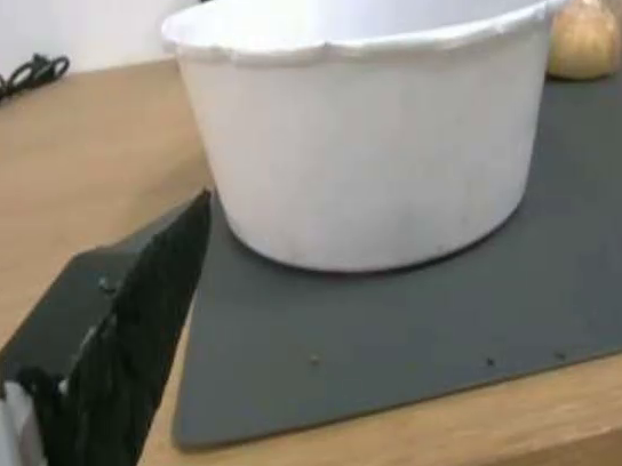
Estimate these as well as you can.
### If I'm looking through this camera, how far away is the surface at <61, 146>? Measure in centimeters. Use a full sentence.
Measured from the camera, the surface at <61, 146> is 51.8 centimeters away.

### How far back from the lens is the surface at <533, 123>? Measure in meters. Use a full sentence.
The z-distance from the camera to the surface at <533, 123> is 0.282 meters.

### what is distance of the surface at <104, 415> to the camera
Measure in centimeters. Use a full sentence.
The camera is separated from the surface at <104, 415> by 8.8 centimeters.

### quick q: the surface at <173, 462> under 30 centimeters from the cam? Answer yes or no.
Yes

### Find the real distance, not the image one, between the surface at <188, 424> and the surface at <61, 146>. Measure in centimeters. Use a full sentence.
distance from the surface at <188, 424> to the surface at <61, 146> is roughly 36.4 centimeters

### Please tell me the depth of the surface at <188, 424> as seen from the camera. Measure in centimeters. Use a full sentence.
In this image, the depth of the surface at <188, 424> is roughly 21.9 centimeters.

